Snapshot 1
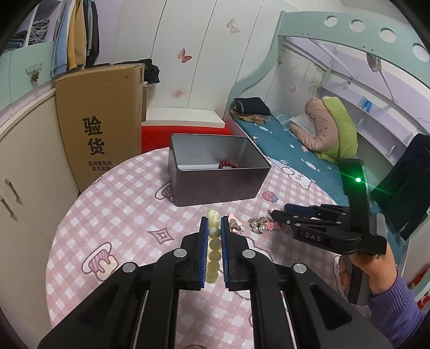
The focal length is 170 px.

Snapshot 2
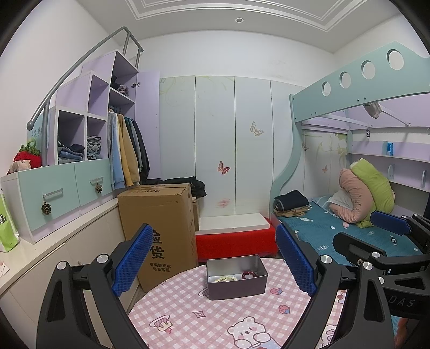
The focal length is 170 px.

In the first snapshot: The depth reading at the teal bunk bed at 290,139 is 54 inches.
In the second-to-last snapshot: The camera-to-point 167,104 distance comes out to 54 inches.
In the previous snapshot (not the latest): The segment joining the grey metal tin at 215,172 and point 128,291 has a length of 7 inches.
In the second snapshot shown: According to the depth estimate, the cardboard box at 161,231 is 38 inches from the camera.
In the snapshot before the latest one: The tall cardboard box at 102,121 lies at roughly 25 inches from the camera.
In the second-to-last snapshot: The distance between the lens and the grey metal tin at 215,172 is 8 inches.
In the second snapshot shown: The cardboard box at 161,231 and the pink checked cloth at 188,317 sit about 29 inches from each other.
